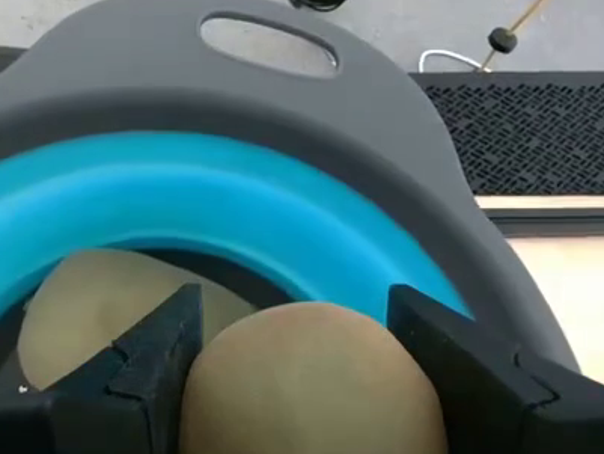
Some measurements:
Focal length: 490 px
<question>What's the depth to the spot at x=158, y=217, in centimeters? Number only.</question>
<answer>14.0</answer>
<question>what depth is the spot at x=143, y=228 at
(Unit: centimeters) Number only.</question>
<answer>14.2</answer>
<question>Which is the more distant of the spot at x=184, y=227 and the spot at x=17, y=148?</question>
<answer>spot at x=184, y=227</answer>
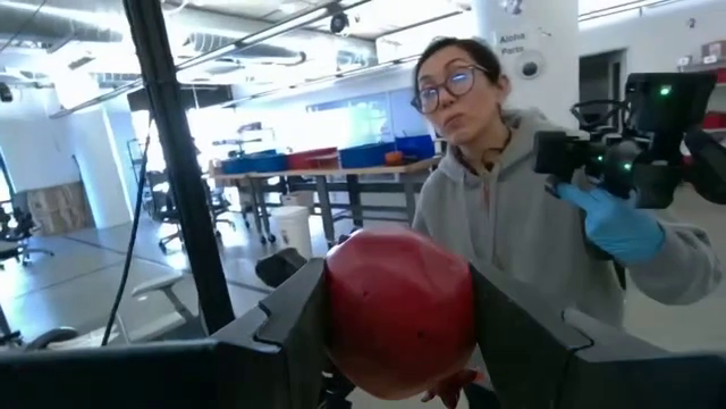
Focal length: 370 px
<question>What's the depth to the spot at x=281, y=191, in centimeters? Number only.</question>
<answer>500.7</answer>
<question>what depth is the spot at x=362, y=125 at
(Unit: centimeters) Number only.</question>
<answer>521.2</answer>
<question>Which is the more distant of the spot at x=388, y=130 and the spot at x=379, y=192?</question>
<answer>spot at x=388, y=130</answer>
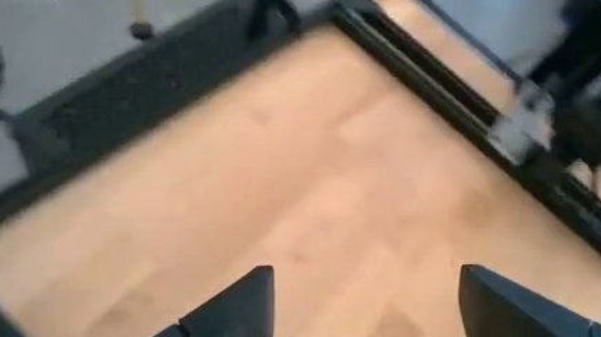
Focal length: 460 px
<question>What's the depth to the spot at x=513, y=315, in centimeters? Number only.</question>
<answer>7.6</answer>
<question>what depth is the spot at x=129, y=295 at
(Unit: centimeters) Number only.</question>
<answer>38.6</answer>
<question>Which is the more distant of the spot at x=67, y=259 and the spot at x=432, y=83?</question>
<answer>spot at x=432, y=83</answer>
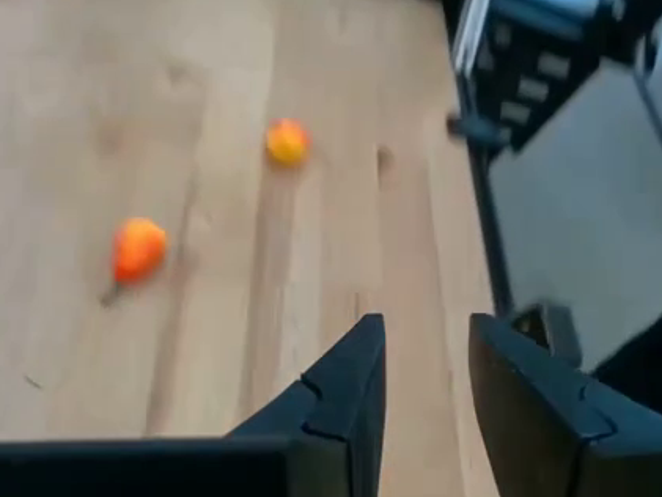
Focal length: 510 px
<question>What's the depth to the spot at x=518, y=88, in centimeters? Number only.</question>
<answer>67.0</answer>
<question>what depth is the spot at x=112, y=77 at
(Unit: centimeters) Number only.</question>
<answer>38.2</answer>
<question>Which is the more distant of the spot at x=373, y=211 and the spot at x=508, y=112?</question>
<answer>spot at x=508, y=112</answer>
